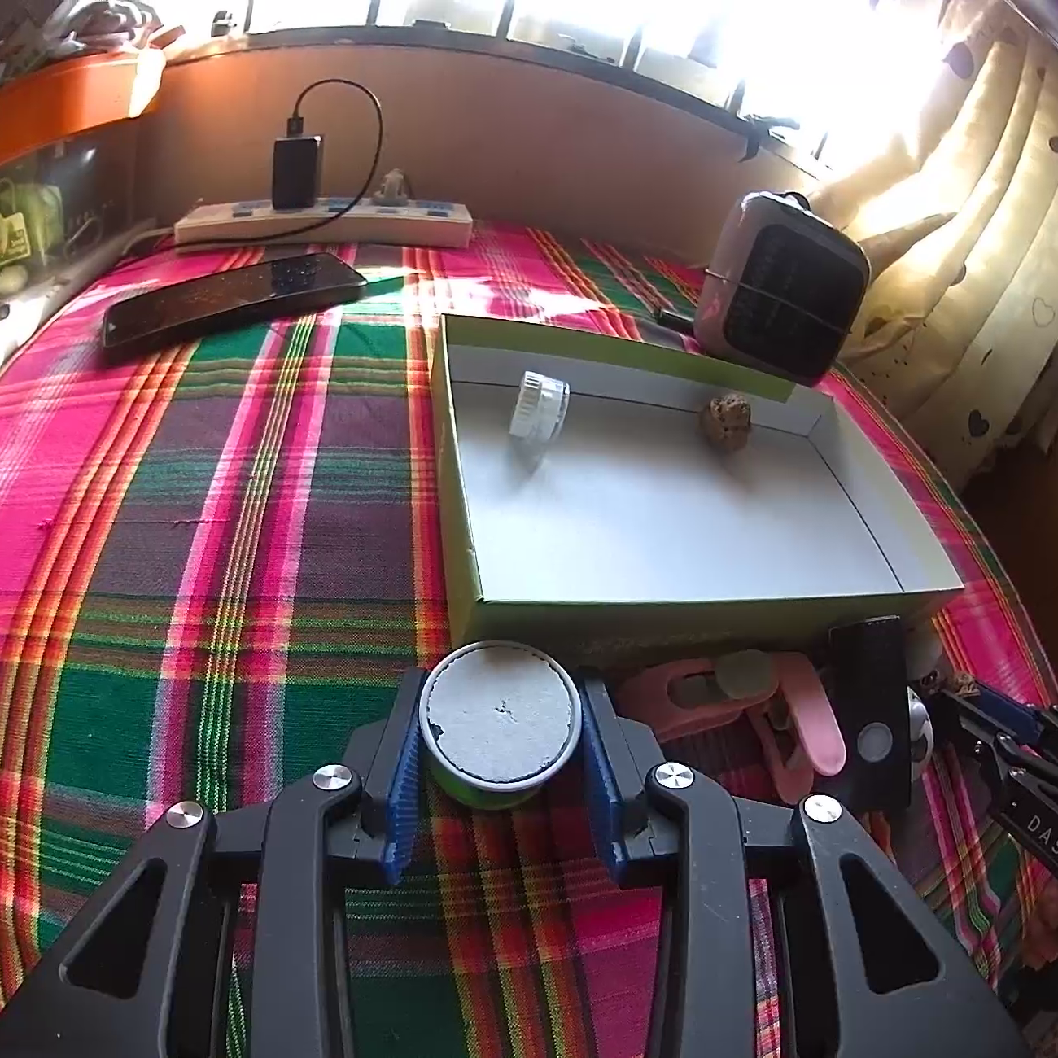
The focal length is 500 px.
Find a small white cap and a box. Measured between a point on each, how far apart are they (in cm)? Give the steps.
Small white cap: at (542, 398), depth ≈ 18.5 cm
Box: at (642, 541), depth ≈ 18.1 cm
Gap in the image plane ≈ 6.6 cm
Depth gap = 18.5 - 18.1 = 0.4 cm
Straight-line distance = √(gap in the image plane² + depth gap²) = √(6.6² + 0.4²) = 6.6 cm
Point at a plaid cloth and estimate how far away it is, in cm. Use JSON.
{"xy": [154, 582], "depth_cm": 13.1}
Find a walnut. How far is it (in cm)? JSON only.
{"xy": [727, 417], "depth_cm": 21.6}
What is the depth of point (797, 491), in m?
0.231
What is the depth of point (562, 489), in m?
0.189
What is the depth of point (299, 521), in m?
0.157
